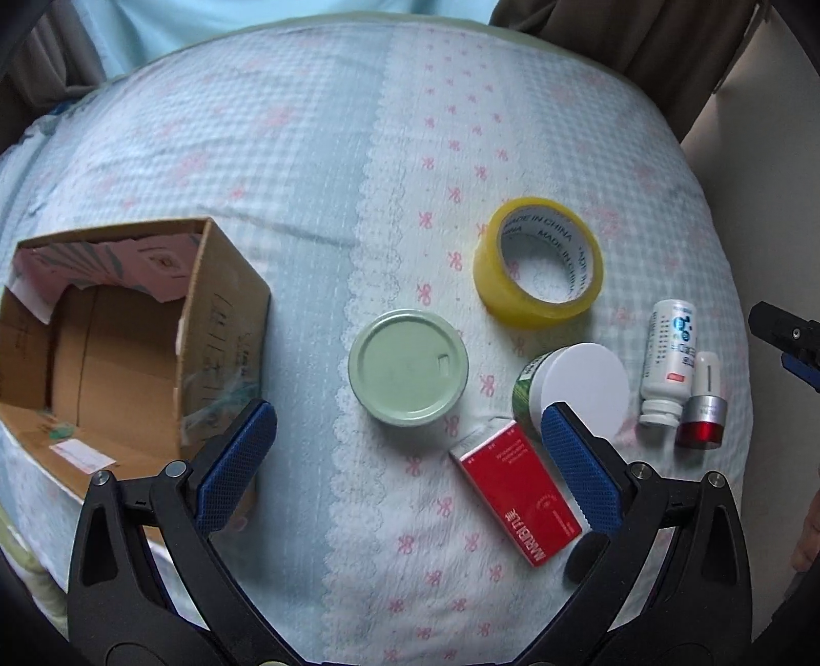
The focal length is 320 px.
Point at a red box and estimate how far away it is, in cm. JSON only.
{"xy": [520, 494], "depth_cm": 15.7}
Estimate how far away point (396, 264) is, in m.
0.231
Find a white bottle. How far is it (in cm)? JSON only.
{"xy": [669, 361], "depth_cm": 18.7}
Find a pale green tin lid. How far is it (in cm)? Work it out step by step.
Position in the image: (408, 367)
Opposite edges: (361, 403), (457, 331)
Size in the image = sqrt((457 - 361)^2 + (403 - 331)^2) = 120 px
True size ≈ 6.7 cm
Depth = focal length * true size / size in the image = 320 * 6.7 / 120 = 17.9 cm
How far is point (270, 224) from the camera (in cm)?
23.3
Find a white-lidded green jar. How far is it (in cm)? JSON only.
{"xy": [573, 392], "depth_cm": 16.2}
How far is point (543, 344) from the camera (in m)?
0.222
